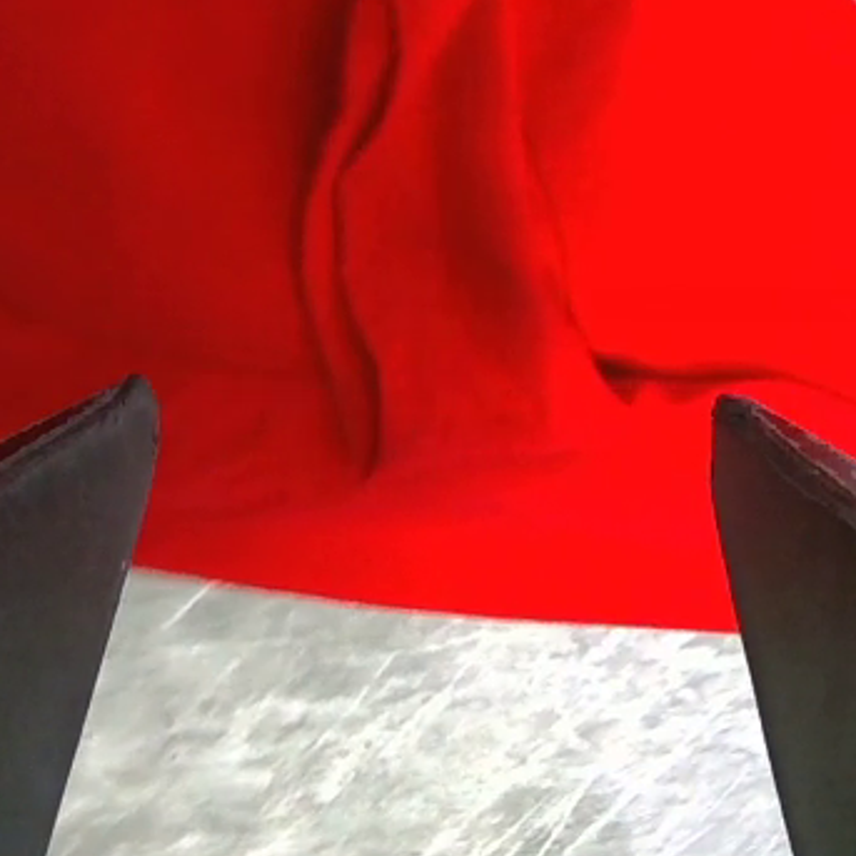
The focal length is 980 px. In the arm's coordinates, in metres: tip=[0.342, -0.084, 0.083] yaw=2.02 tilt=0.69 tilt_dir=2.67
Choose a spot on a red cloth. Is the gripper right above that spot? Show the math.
Red cloth: at (363, 66)
Going straight down, the gripper lands at: (256, 248)
Error right in the image ≈ 0.024 m
Error up in the image ≈ 0.035 m
Image right, in the arm's axes = (cos(yaw), sin(yaw)) = (cos(2.02), sin(2.02)) = (-0.434, 0.901)
Image up, in the arm's axes = (-sin(yaw), cos(yaw)) = (-0.901, -0.434)
Move = error right × image right + error up × image up = 0.024 × (-0.434, 0.901) + 0.035 × (-0.901, -0.434) = (-0.042, 0.006) m
Goal = tip + move = (0.342, -0.084) + (-0.042, 0.006) = (0.300, -0.078) m
Distance to move = √((-0.042)² + 0.006²) = 0.042 m
Lined up (within 0.02 m)? 0.042 ≥ 0.02, so no
